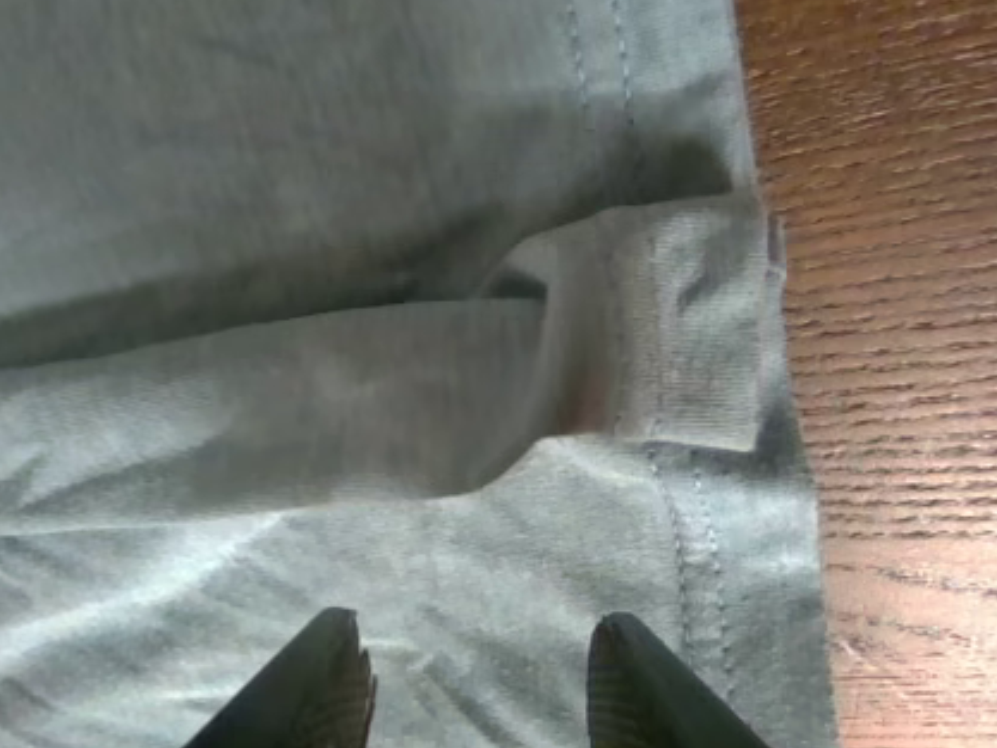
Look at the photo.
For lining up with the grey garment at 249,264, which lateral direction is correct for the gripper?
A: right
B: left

B

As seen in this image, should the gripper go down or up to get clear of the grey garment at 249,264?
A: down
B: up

A

